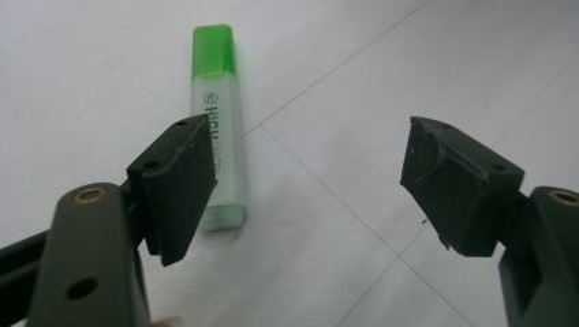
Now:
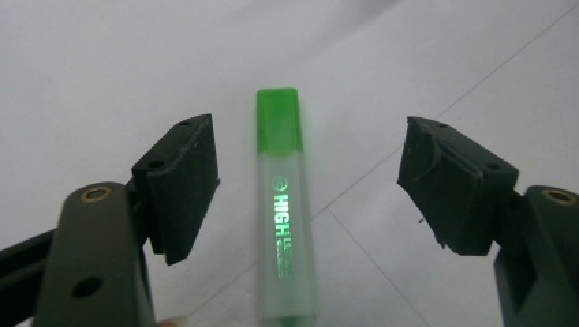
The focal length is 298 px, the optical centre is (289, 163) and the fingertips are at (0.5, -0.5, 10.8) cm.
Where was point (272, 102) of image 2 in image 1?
[206, 36]
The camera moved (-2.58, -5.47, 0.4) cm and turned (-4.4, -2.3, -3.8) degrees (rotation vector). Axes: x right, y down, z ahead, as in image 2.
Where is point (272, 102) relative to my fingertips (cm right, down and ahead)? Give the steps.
In image 1: (206, 36)
Lens distortion: small
With the camera's turn undone = (206, 36) rotated by (4.4, 2.3, 3.8) degrees = (225, 4)
Parallax in y = 4 - 102 = -98 px
Pixels from centre = 4 - 163 = -159 px
Depth = (focal length * move down - pixels from centre * move ahead) / parallax = (298 * (-5.47) - (-159) * 0.4) / (-98) = (-1630.06 - (-63.6)) / (-98) = -1566.46 / (-98) = 16.0 cm
Right of the camera = (x - centre x) * depth / focal length = (272 - 289) * 16.0 / 298 = -0.9 cm
Down from the camera = (y - centre y) * depth / focal length = (102 - 163) * 16.0 / 298 = -3.3 cm
Offset = (right, down, depth) - fingertips = (-0.9, -3.3, 16.0) - (0.5, -0.5, 10.8) = (-1.4, -2.8, 5.2) cm
Between the fingers? no
